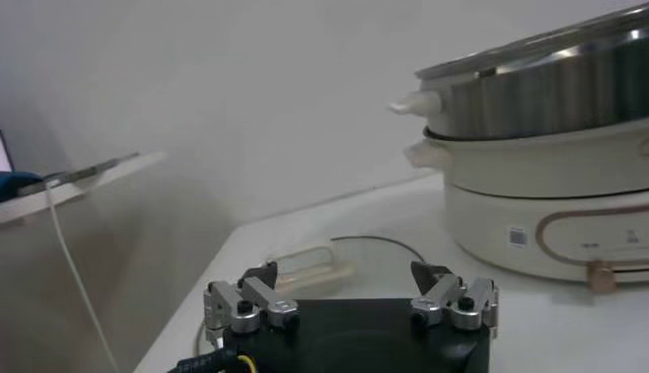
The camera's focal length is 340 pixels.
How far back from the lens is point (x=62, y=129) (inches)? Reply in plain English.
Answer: Close to 29.2 in.
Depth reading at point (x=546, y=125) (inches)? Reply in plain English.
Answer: Roughly 10.3 in.
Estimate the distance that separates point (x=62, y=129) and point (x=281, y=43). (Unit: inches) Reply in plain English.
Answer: 20.9 in
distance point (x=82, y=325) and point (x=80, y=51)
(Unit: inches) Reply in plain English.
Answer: Straight line: 28.0 in.
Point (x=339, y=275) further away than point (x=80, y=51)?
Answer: no
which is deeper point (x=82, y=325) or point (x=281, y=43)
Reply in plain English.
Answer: Point (x=82, y=325) is deeper.
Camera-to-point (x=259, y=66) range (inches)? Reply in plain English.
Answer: Close to 26.8 in.
